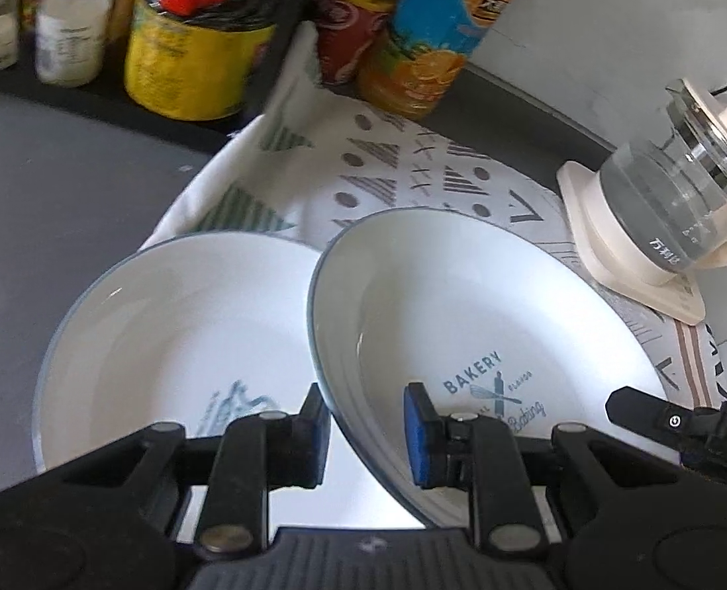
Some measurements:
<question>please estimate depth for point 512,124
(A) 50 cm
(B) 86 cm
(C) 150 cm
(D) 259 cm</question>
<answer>A</answer>
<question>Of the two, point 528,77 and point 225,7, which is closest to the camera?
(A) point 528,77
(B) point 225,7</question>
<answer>B</answer>
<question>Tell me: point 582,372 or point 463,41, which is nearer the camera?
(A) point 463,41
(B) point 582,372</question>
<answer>B</answer>
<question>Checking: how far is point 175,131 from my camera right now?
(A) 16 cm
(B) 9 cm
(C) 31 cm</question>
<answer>C</answer>
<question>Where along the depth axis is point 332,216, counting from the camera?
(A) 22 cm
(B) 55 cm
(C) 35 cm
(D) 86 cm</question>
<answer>C</answer>
